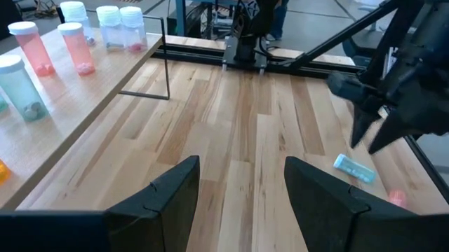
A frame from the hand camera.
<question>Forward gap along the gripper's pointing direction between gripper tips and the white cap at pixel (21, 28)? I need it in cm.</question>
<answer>19.6 cm</answer>
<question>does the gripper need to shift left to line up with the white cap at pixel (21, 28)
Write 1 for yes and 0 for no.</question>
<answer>1</answer>
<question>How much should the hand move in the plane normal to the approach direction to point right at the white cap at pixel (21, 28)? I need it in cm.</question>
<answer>left by 25.5 cm; up by 7.5 cm</answer>
